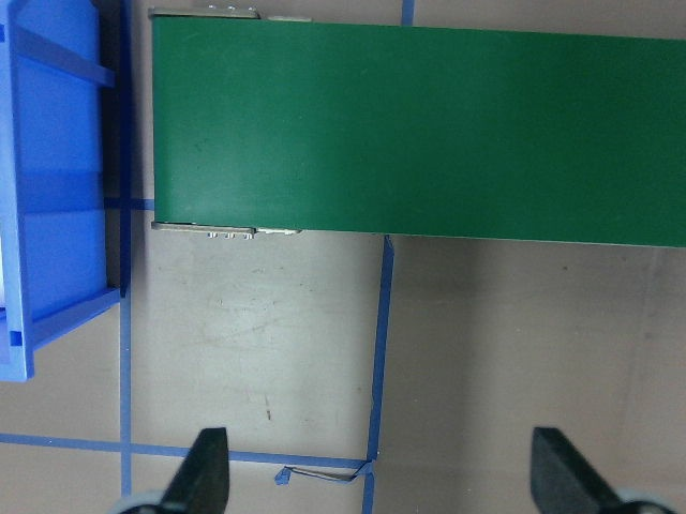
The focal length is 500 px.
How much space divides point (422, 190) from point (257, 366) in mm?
231

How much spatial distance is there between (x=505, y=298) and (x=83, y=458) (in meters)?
0.438

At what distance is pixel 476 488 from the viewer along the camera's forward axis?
19.20 inches

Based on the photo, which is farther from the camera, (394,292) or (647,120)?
(394,292)

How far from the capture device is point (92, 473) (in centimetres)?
49.1

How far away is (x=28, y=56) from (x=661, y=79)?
0.436 metres

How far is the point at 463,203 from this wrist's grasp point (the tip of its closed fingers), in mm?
249

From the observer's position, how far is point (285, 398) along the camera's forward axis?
0.476 meters

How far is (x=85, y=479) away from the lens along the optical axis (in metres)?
0.492

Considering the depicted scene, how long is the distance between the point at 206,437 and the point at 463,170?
0.291m

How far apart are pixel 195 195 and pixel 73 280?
0.125 metres

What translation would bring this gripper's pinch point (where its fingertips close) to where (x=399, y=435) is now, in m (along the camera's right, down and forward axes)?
(0.039, 0.113, 0.320)

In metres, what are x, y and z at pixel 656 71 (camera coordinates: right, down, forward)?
(0.226, -0.137, 0.360)

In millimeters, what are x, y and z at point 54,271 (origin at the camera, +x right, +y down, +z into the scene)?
(-217, 9, 369)

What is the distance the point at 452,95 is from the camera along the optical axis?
1.196 ft

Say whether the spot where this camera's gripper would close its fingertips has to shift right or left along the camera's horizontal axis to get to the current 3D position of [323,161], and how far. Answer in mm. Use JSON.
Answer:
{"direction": "left", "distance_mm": 29}

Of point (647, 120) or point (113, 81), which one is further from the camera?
point (113, 81)

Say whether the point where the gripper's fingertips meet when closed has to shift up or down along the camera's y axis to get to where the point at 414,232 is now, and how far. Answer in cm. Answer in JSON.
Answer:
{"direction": "up", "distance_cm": 7.7}

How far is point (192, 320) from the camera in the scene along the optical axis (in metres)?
0.466

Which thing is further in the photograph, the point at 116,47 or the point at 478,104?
the point at 116,47

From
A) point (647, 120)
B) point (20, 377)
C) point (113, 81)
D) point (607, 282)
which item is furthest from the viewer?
point (607, 282)

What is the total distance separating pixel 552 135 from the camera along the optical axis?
36.8cm

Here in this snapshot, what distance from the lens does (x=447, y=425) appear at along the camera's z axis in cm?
47.8

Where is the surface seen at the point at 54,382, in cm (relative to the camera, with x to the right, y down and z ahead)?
(-28.1, 11.9, 47.7)

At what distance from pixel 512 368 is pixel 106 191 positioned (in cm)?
40.8

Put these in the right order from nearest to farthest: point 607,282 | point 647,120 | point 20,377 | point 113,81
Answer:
point 20,377 < point 647,120 < point 113,81 < point 607,282

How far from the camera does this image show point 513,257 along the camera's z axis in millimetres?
452
